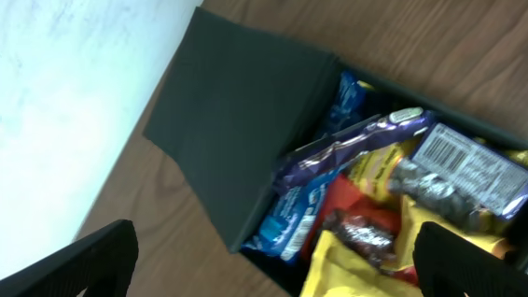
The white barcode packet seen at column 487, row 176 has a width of 4 centimetres.
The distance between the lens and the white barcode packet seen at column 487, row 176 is 21 centimetres.
